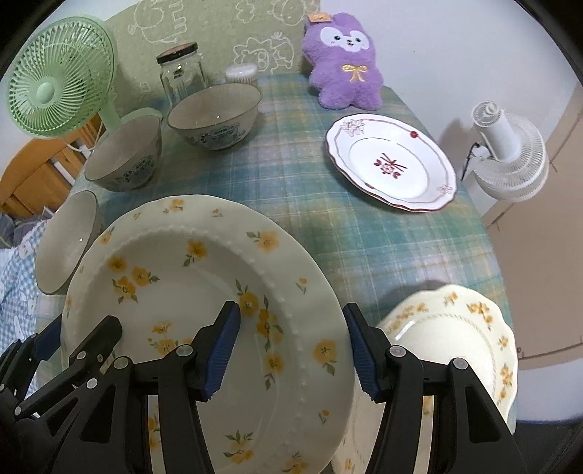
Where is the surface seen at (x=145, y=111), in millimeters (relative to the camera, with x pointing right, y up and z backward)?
(-304, 292, -334)

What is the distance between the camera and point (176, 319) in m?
0.127

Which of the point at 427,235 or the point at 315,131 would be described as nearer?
the point at 427,235

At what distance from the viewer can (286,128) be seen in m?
0.300

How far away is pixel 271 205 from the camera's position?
23.9cm

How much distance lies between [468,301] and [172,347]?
0.246 meters

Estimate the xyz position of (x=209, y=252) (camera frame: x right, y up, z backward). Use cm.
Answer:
(-4.7, -0.2, -12.5)

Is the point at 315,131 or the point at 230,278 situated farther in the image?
the point at 315,131

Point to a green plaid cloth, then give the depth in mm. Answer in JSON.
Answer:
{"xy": [291, 174], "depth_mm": 258}

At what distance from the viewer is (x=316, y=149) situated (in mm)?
278

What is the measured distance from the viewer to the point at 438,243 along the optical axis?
8.52 inches

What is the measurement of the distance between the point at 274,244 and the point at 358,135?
24.2 cm

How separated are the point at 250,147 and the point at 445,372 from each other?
0.311 metres

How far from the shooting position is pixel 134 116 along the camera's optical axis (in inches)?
12.94

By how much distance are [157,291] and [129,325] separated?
0.037 m

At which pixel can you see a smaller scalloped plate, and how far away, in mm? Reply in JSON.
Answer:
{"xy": [459, 335], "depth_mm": 157}

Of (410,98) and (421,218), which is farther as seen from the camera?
(410,98)

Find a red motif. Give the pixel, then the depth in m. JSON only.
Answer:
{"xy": [390, 163], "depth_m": 0.261}

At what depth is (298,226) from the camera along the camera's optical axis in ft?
0.744

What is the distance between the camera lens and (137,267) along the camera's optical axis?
0.128 metres
